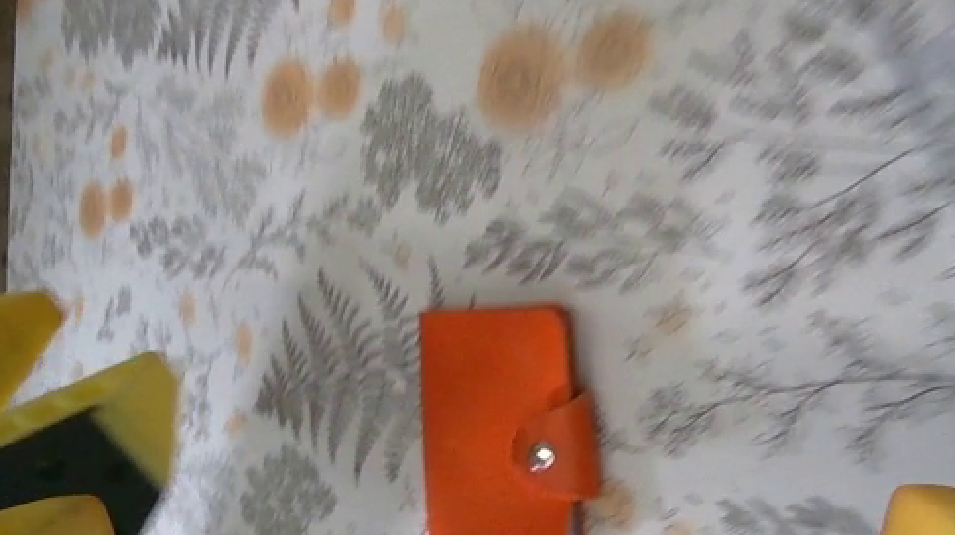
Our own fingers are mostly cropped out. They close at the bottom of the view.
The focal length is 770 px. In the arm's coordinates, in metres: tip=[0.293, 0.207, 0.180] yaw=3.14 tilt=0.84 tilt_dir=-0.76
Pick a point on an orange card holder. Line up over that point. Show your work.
Orange card holder: pixel (509, 423)
Where the gripper would land: (858, 397)
Offset right in the picture ≈ -0.117 m
Offset up in the picture ≈ -0.014 m
Picture right, in the arm's axes = (cos(yaw), sin(yaw)) = (cos(3.14), sin(3.14)) = (-1.000, 0.002)
Picture up, in the arm's axes = (-sin(yaw), cos(yaw)) = (-0.002, -1.000)
Move = offset right × picture right + offset up × picture up = -0.117 × (-1.000, 0.002) + (-0.014) × (-0.002, -1.000) = (0.117, 0.014) m
New position = tip + move = (0.293, 0.207) + (0.117, 0.014) = (0.410, 0.221) m
Distance to move = √(0.117² + 0.014²) = 0.118 m
Lined up already (within 0.02 m)? 0.118 ≥ 0.02, so no
